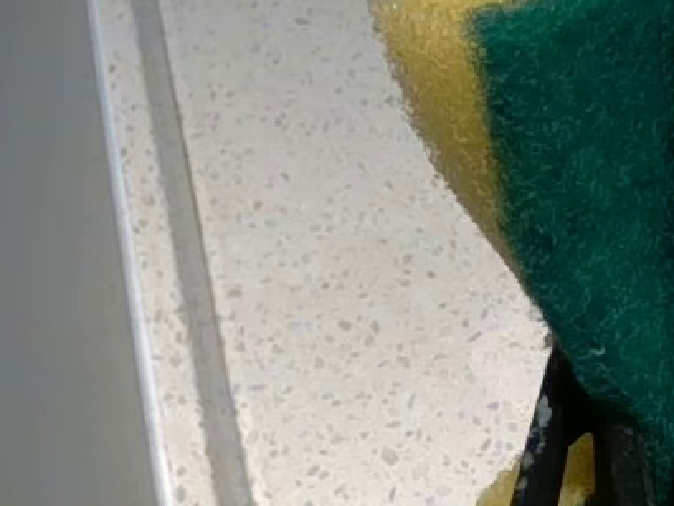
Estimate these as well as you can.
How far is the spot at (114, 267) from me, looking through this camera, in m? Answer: about 0.332 m
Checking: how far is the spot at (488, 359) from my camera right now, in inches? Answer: about 13.5 in
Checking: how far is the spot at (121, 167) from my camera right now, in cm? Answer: about 37.2 cm
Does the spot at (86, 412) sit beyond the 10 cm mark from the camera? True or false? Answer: true
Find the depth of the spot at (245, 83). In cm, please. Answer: about 43.7 cm
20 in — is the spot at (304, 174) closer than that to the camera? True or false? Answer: true
